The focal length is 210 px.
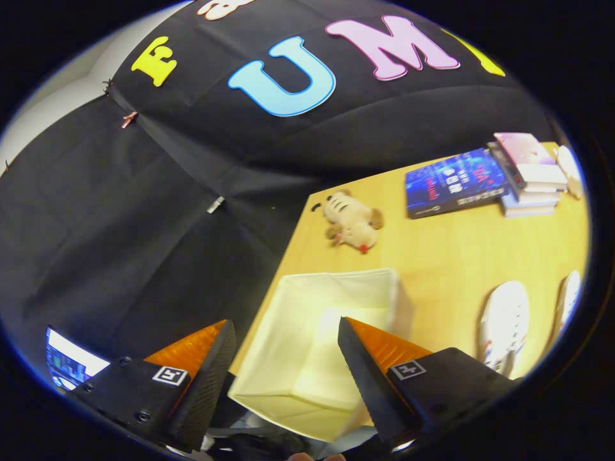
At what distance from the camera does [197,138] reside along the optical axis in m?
0.793

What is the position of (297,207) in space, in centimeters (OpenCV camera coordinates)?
(-4.8, -12.9, 103.5)

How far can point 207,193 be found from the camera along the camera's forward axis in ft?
3.065

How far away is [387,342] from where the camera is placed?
9.8 centimetres

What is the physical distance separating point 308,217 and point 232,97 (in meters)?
0.617

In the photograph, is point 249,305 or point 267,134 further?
point 249,305

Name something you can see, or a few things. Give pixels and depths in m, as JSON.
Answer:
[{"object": "small plush toy", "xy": [352, 221], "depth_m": 0.516}, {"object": "open storage box", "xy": [313, 358], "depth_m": 0.344}, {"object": "table", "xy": [448, 256], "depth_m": 0.353}, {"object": "blue book", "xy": [454, 182], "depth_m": 0.397}]

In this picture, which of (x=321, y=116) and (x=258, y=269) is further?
(x=258, y=269)

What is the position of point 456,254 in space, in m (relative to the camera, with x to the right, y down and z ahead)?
(0.301, 0.050, 0.343)

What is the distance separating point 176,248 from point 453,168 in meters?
1.008

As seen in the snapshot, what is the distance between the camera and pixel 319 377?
303mm

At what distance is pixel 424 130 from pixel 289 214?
2.483 ft

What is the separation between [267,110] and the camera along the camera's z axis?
635 mm

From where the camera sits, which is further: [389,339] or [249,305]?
[249,305]

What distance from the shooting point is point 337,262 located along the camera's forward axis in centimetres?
53.2

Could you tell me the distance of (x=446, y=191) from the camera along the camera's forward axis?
1.323ft

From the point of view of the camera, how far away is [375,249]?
0.488 meters

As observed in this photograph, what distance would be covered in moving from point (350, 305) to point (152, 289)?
0.743 meters
